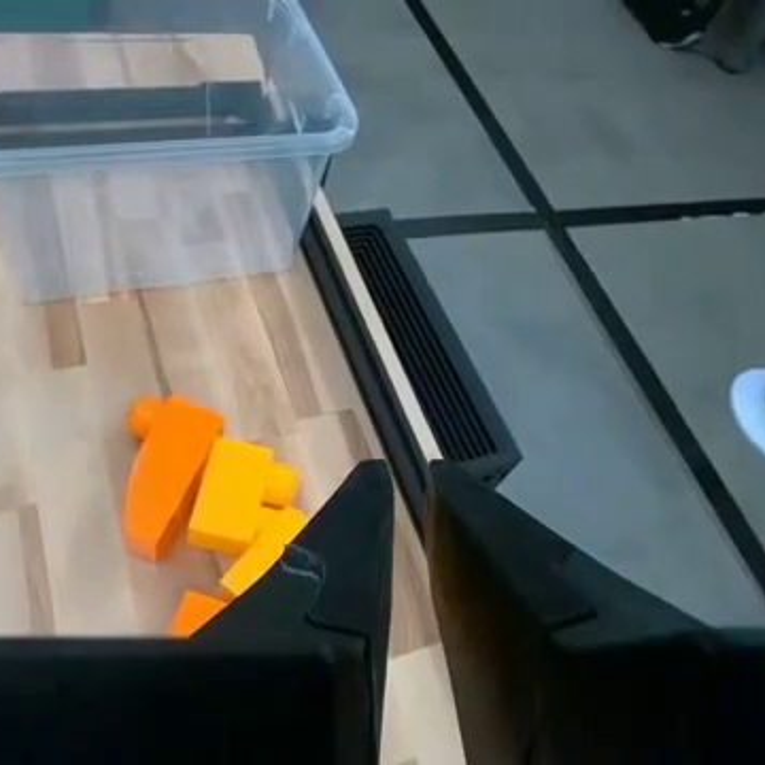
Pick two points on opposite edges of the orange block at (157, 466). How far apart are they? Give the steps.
Real size ≈ 9.6 cm
Edge pixels: (126, 543), (185, 399)
Size in pixels = √((185 - 126)² + (543 - 399)²) = 156 px
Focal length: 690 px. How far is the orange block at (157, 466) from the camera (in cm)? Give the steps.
Depth = focal length × real size / size in pixels = 690 × 9.6 / 156 = 42.5 cm
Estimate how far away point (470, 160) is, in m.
2.12
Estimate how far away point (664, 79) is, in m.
2.67
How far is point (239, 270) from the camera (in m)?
0.55
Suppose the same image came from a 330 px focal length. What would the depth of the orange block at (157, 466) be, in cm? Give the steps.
Depth = focal length × real size / size in pixels = 330 × 9.6 / 156 = 20.3 cm
